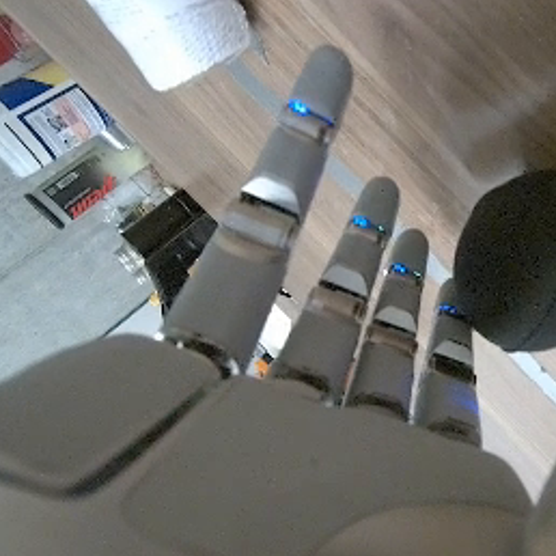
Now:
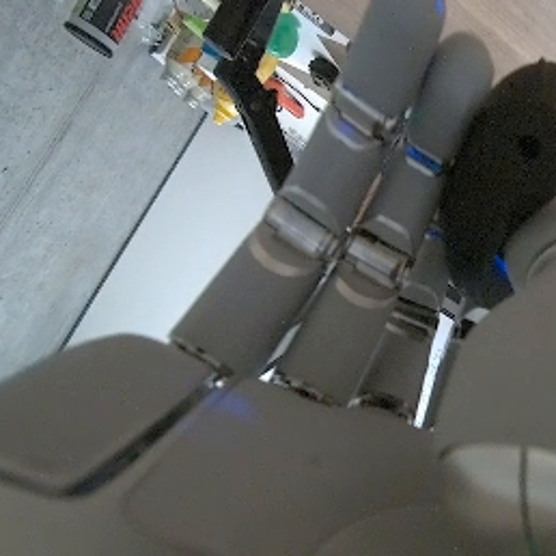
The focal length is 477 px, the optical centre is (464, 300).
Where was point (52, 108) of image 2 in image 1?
out of view
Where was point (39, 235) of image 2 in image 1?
out of view
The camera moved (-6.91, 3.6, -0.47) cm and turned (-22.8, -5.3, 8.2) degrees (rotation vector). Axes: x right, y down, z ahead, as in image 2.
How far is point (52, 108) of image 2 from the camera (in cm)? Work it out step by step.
In image 1: out of view, so can't triangulate
Estimated depth ≈ 116.1 cm
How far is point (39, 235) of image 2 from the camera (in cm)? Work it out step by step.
In image 1: out of view, so can't triangulate
Estimated depth ≈ 138.5 cm
